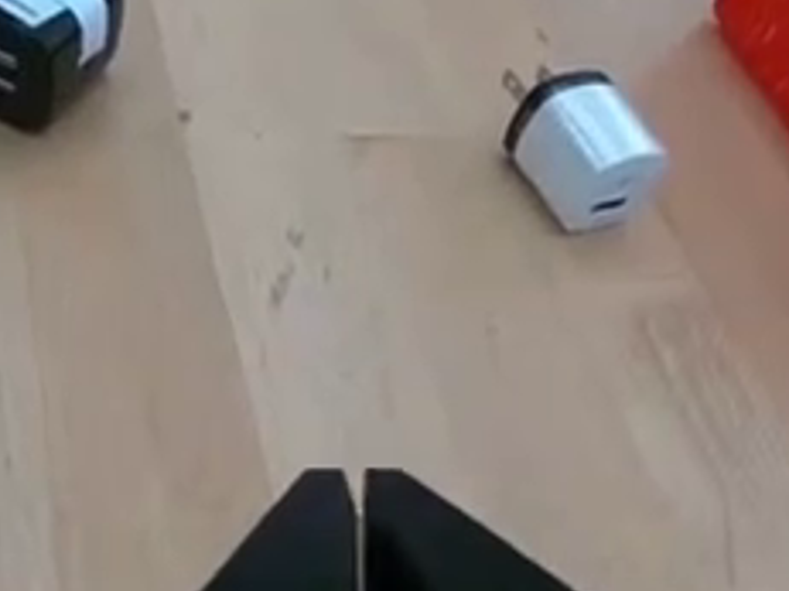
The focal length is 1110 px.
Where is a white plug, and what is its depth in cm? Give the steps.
Pixel: (585, 148)
Endpoints: (536, 85), (630, 211)
Size in the image = √((630 − 536)² + (211 − 85)²) = 157 px
Actual size ≈ 4.4 cm
Depth = focal length × actual size / size in the image = 1110 × 4.4 / 157 = 31.1 cm
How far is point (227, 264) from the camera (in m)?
0.28
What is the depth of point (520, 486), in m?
0.26
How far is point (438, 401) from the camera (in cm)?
26.6
